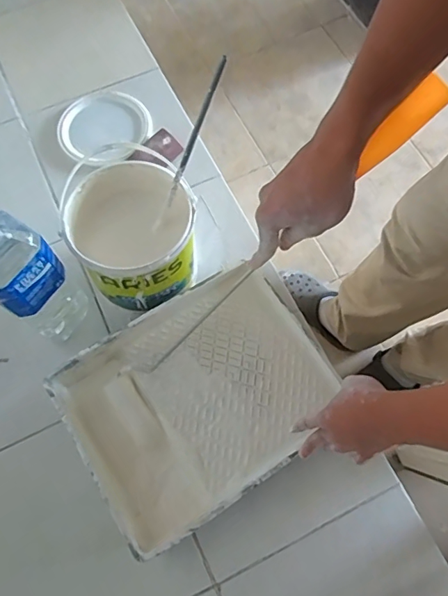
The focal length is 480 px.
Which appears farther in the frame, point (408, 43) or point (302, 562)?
point (302, 562)

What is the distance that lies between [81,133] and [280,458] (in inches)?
27.29

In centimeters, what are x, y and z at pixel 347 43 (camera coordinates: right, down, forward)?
(38.2, -78.8, 147.2)

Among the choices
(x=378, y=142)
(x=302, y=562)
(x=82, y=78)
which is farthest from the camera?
(x=82, y=78)

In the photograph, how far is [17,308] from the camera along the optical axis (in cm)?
62.0

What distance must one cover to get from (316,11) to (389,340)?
110.2cm

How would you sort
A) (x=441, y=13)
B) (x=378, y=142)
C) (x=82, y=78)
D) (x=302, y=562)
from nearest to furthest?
(x=441, y=13) < (x=378, y=142) < (x=302, y=562) < (x=82, y=78)

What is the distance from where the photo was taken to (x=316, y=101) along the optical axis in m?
1.41

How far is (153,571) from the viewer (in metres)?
0.65

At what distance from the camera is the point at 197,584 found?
25.45 inches

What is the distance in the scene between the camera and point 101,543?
2.196ft

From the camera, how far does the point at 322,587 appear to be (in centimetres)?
64.0

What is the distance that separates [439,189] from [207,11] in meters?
1.23

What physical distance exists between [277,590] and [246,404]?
0.25 meters

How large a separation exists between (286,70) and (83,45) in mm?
690

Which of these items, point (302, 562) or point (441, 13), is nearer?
point (441, 13)

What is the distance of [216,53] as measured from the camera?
4.848ft

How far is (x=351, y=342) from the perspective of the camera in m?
1.06

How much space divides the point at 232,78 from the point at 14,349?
1086 millimetres

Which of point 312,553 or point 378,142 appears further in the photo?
point 312,553

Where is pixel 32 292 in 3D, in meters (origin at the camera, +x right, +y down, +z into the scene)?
(-0.247, -0.007, 0.615)

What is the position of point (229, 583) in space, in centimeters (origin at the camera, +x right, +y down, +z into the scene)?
(0.8, 38.6, 64.4)

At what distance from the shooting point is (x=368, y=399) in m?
0.50
